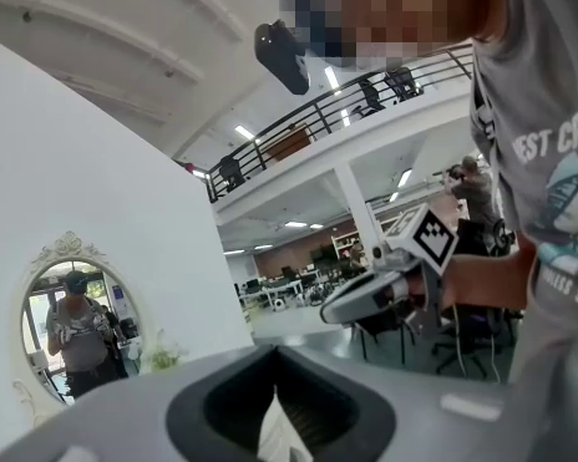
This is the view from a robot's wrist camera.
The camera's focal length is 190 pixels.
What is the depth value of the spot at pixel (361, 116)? approximately 9.7ft
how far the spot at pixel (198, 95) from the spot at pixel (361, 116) approximately 12.2ft
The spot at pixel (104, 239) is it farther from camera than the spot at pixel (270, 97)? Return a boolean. false
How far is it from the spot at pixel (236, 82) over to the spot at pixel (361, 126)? approximately 10.0ft
